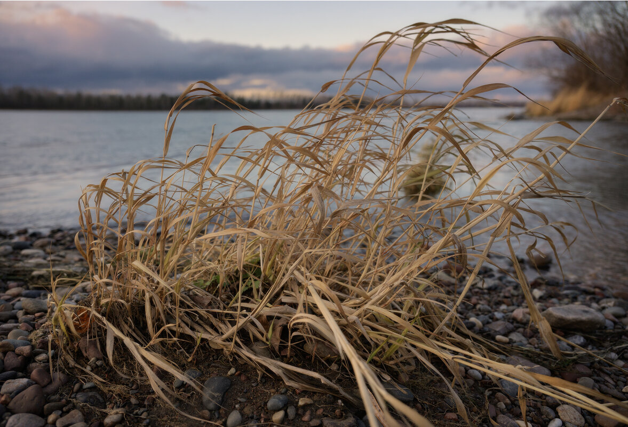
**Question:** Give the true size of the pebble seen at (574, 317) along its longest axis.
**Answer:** around 13.0 centimetres

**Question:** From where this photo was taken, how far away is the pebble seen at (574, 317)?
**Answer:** around 95.5 centimetres

